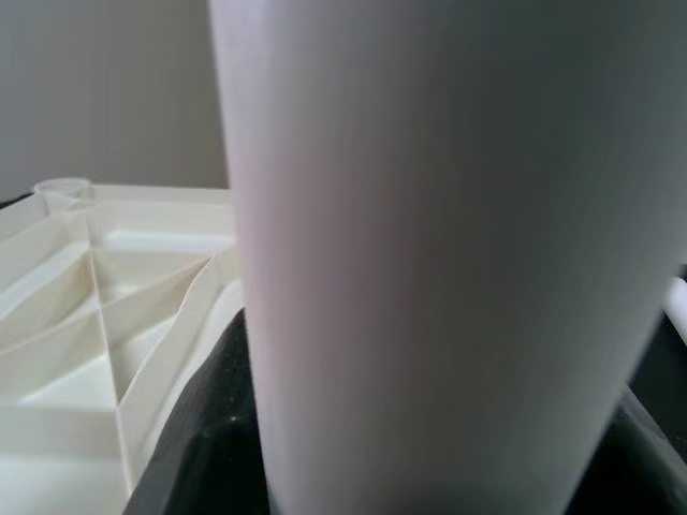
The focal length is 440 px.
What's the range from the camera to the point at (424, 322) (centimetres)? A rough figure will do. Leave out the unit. 5
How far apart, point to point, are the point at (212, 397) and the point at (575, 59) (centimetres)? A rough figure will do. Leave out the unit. 6
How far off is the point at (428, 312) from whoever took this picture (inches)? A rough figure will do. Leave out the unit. 2
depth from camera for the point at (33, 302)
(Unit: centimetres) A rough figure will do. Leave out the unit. 31
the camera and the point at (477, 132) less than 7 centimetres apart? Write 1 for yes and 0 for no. 1
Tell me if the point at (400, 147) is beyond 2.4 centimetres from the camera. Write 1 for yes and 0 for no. 1
